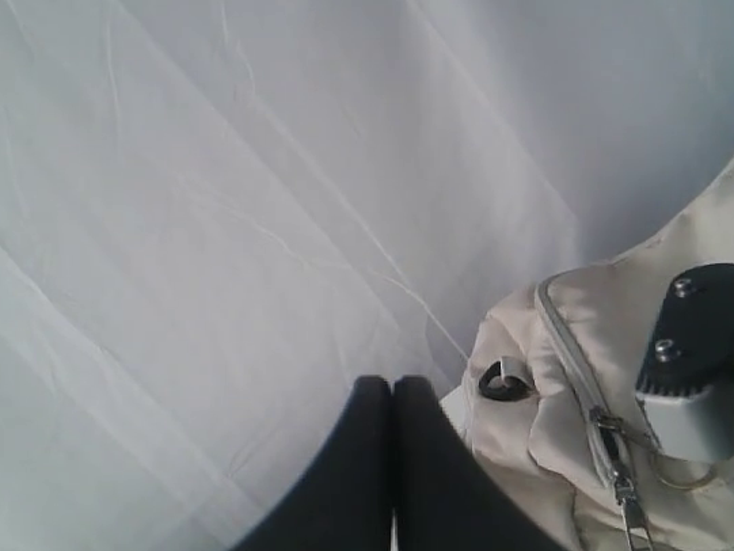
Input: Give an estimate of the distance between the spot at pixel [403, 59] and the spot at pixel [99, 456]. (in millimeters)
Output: 581 millimeters
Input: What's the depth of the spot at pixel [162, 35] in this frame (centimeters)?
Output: 71.1 centimeters
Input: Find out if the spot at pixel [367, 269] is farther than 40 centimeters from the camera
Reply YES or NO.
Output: YES
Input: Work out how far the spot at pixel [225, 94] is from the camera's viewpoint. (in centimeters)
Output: 74.0 centimeters
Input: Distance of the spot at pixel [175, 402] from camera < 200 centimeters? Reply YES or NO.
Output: YES
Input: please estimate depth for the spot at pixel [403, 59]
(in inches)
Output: 30.5 inches
